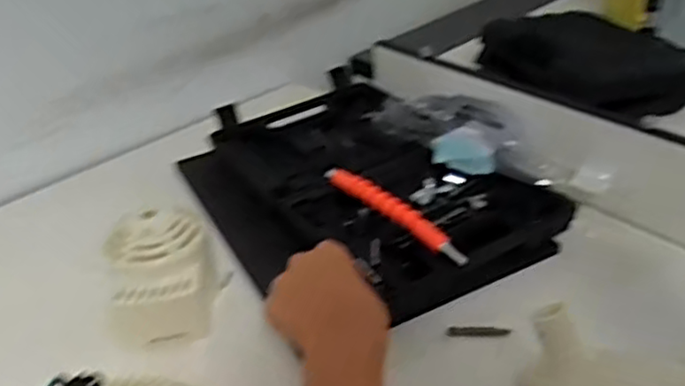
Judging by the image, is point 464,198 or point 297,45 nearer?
point 464,198

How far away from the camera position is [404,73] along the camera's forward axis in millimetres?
756

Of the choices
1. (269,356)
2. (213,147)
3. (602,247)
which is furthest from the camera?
(213,147)

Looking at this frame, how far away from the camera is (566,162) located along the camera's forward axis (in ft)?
1.977

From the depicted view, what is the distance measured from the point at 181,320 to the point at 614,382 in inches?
12.29

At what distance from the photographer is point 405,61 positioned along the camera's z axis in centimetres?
75.0

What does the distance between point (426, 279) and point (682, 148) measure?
9.39 inches

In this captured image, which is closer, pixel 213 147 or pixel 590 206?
pixel 590 206

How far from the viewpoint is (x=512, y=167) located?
647 millimetres

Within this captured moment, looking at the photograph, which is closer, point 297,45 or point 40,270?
point 40,270

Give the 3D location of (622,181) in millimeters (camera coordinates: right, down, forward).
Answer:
(242, -10, 592)

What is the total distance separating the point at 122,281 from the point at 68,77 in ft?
0.964

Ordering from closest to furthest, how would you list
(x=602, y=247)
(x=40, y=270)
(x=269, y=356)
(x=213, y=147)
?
(x=269, y=356)
(x=602, y=247)
(x=40, y=270)
(x=213, y=147)

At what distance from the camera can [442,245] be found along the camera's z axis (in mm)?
544

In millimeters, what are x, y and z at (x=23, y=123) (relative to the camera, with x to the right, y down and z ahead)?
(-330, -72, 710)

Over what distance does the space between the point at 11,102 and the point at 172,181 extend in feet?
0.583

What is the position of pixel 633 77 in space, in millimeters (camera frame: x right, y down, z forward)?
(305, -121, 720)

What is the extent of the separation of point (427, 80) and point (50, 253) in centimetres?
42.7

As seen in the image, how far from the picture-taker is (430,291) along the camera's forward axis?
0.533 metres

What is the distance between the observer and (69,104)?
73.4 centimetres

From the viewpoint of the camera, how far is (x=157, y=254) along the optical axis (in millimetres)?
528

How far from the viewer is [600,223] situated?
61.3cm

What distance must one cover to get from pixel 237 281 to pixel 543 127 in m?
0.312
